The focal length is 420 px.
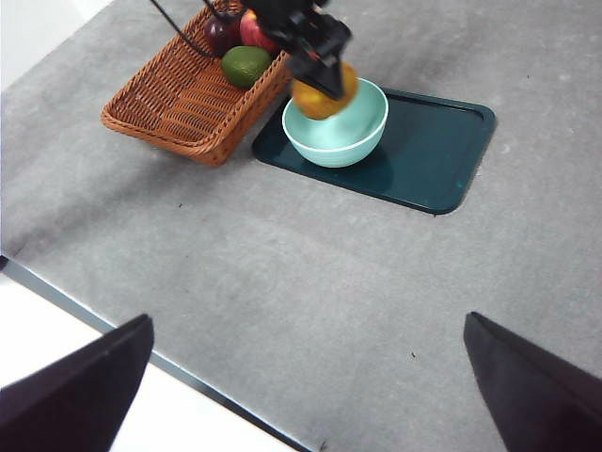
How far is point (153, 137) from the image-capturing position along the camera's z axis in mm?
504

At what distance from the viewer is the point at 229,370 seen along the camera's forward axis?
396mm

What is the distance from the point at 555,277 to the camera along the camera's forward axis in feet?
1.27

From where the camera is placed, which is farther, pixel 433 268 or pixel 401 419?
pixel 433 268

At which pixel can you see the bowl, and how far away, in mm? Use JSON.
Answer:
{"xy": [344, 136], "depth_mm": 517}

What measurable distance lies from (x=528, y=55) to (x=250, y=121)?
369 millimetres

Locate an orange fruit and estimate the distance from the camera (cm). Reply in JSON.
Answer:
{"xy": [322, 93], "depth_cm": 43.7}

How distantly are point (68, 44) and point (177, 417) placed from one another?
73.0 cm

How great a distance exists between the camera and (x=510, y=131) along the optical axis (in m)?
0.49

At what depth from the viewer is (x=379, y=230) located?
0.45 m

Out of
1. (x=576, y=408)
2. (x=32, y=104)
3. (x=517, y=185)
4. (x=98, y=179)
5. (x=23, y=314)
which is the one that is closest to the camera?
(x=576, y=408)

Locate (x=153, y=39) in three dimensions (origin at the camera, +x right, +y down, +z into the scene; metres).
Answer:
(-0.270, -0.324, 0.744)

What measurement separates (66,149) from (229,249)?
0.34 m

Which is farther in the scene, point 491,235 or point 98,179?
point 98,179

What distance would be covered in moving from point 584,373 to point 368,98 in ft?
1.46

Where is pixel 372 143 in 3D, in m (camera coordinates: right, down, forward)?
(0.068, -0.088, 0.457)

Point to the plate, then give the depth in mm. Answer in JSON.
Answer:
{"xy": [429, 150], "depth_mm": 491}

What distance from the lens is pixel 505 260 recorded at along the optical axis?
405 millimetres

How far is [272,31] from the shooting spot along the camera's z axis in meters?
0.40

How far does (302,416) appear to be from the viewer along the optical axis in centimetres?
36.2
